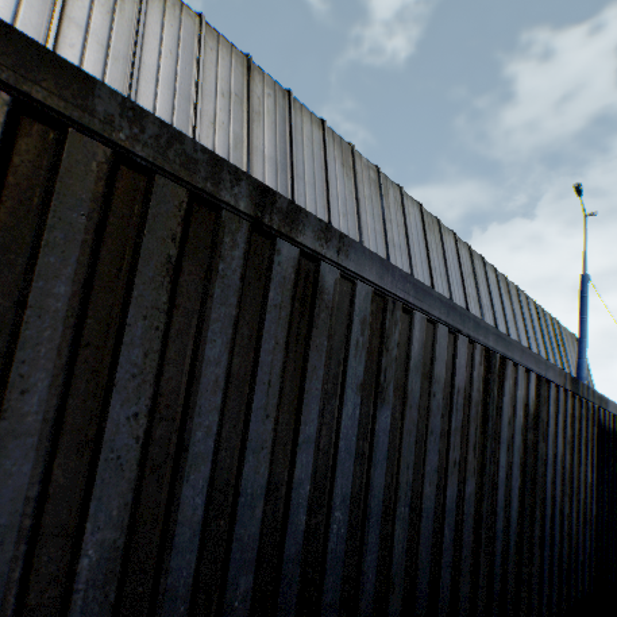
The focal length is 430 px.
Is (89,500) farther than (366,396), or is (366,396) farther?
(366,396)

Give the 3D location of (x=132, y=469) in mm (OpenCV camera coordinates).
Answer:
(-601, 553, 1405)

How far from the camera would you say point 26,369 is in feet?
4.03

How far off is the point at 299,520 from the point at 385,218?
1396 centimetres

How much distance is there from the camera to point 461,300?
714 inches

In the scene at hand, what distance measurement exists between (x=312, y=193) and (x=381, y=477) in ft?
35.6

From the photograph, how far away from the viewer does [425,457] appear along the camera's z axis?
275 cm

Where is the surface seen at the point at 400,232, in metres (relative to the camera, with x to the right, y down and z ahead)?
(3.24, -2.58, 15.83)

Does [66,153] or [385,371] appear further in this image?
[385,371]

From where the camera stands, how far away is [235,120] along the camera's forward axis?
10.9m

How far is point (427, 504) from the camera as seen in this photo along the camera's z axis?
2694mm

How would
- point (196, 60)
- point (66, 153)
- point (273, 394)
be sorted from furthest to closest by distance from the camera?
point (196, 60) → point (273, 394) → point (66, 153)

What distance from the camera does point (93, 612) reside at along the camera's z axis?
4.11ft

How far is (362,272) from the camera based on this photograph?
2.42 m

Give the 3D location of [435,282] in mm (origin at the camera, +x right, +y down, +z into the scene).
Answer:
(4791, -885, 16762)

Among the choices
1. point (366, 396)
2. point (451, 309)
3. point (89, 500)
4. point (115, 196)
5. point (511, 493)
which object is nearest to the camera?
point (89, 500)

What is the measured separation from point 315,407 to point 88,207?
1277 mm

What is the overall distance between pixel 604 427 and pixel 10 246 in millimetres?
7230

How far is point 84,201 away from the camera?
142 cm

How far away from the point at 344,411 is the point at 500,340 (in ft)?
6.78

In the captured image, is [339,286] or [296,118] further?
[296,118]

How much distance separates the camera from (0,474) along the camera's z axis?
1142 millimetres

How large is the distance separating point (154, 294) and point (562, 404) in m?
4.83
